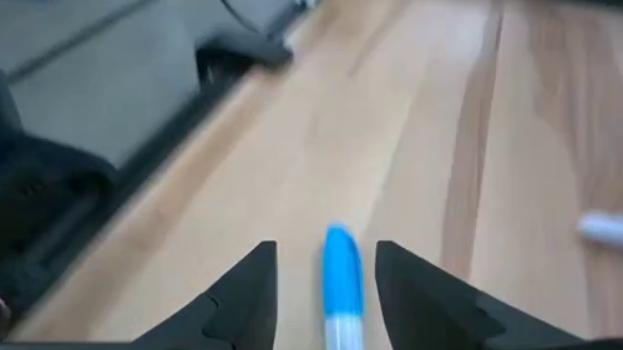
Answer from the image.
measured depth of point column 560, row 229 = 18.1 cm
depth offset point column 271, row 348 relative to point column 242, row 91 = -15.0 cm
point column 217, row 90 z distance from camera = 23.9 cm
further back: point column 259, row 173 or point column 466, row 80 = Point column 466, row 80
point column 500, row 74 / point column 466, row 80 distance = 2.6 cm
